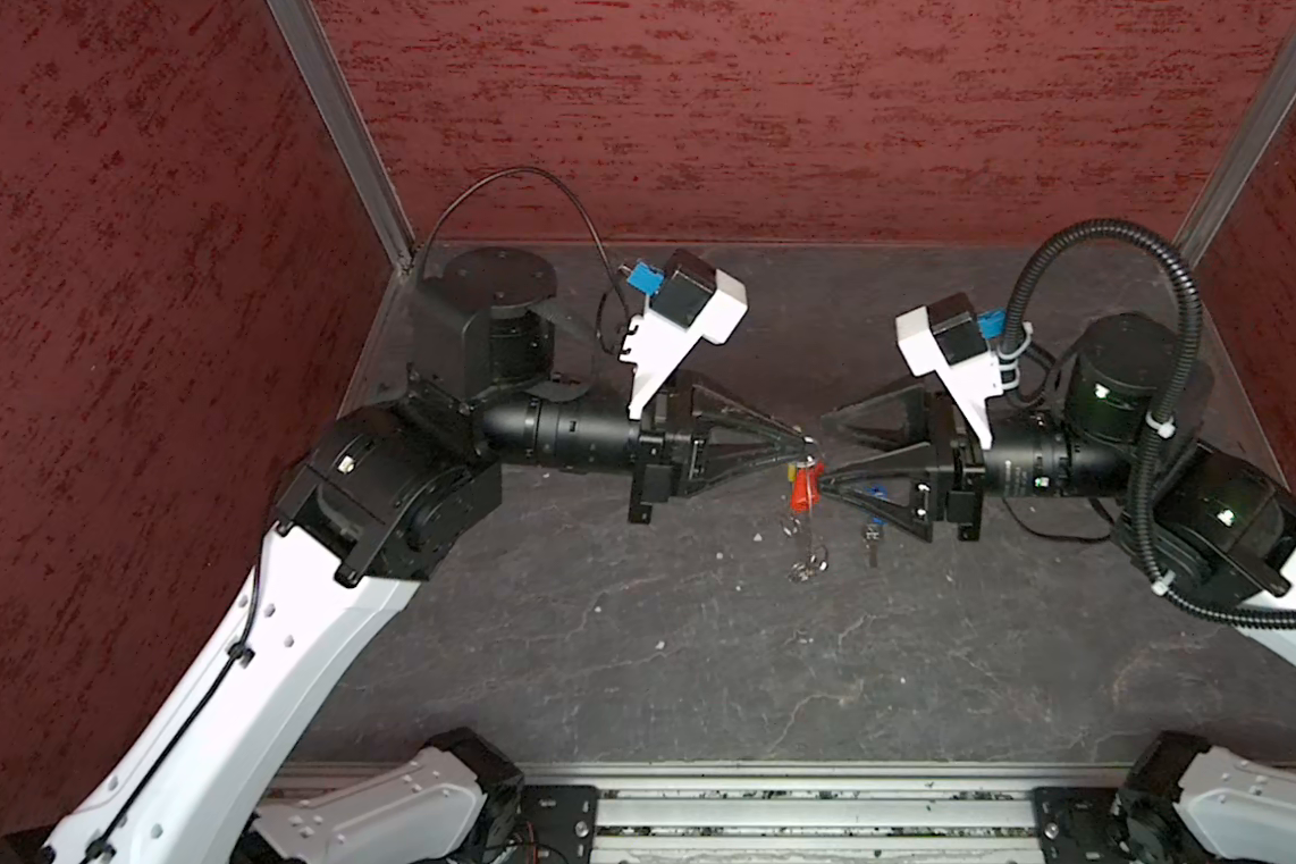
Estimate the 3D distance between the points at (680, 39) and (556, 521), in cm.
59.5
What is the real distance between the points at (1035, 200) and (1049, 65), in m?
0.230
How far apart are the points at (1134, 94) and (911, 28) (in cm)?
32.2
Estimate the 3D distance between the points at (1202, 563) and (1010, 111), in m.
0.751
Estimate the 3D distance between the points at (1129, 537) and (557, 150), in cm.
89.2
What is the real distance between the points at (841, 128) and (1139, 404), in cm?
72.4
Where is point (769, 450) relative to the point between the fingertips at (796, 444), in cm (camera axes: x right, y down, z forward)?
-1.6, 0.3, -0.5
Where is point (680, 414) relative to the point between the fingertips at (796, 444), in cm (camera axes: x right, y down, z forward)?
-6.7, -2.4, -5.3
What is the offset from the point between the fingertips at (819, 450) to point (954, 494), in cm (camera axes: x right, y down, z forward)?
7.7, 1.8, -5.7
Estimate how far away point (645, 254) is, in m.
1.239
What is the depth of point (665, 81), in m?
1.047
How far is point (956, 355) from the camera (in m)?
0.485
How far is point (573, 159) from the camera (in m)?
1.151
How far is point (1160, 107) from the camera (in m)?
1.087
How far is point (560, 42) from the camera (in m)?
1.004
